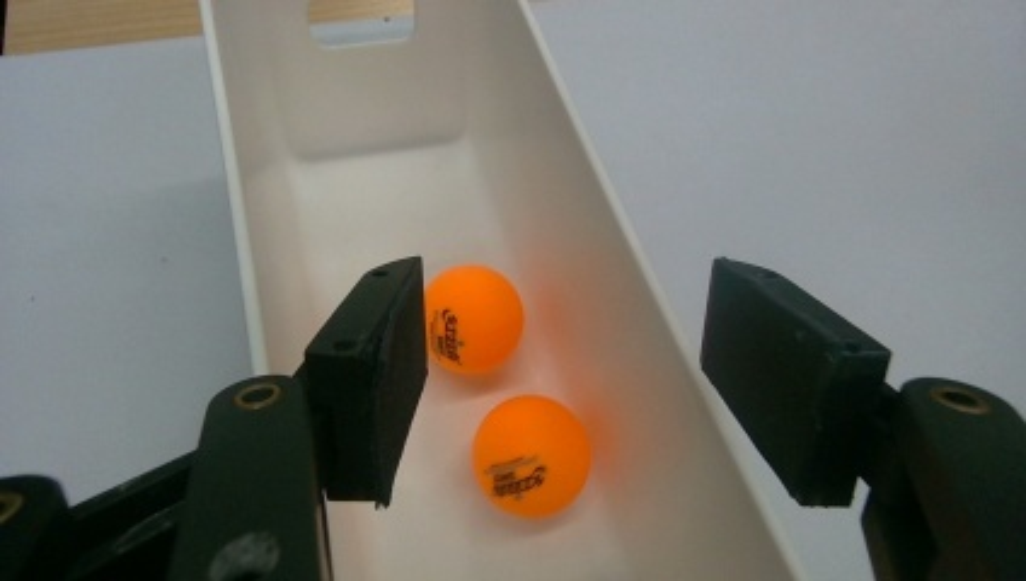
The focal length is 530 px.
<question>What's the minimum gripper opening that fits around the ball located at (533, 449)?
A. 1.0 in
B. 0.7 in
C. 1.5 in</question>
<answer>C</answer>
